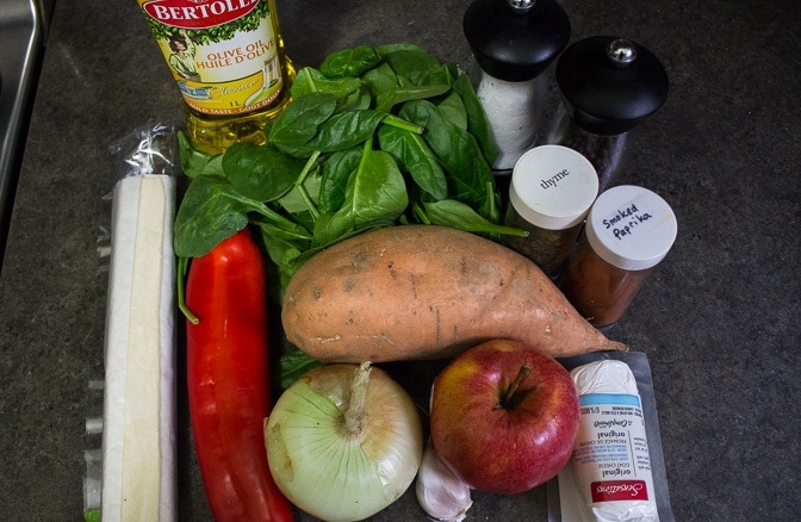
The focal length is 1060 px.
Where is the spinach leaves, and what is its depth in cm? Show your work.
Position in the image: (351, 161)
Edges: (177, 216), (484, 120)
Span in pixels = √((484 - 177)² + (216 - 120)²) = 322 px
Real span ≈ 18.2 cm
Depth = focal length × real span / span in pixels = 1060 × 18.2 / 322 = 59.9 cm
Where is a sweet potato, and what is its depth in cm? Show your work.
Position in the image: (427, 299)
Edges: (286, 294), (625, 347)
Span in pixels = √((625 - 286)² + (347 - 294)²) = 343 px
Real span ≈ 18.5 cm
Depth = focal length × real span / span in pixels = 1060 × 18.5 / 343 = 57.2 cm
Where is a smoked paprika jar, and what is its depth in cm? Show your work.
Position in the image: (618, 252)
Edges: (584, 317), (650, 191)
Span in pixels = √((650 - 584)² + (317 - 191)²) = 142 px
Real span ≈ 7.5 cm
Depth = focal length × real span / span in pixels = 1060 × 7.5 / 142 = 56.0 cm
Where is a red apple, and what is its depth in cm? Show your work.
Position in the image: (504, 416)
Edges: (484, 342), (523, 490)
Span in pixels = √((523 - 484)² + (490 - 342)²) = 153 px
Real span ≈ 7.7 cm
Depth = focal length × real span / span in pixels = 1060 × 7.7 / 153 = 53.3 cm
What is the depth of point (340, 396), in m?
0.566
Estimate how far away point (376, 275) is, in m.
0.569
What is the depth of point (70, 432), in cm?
62.2
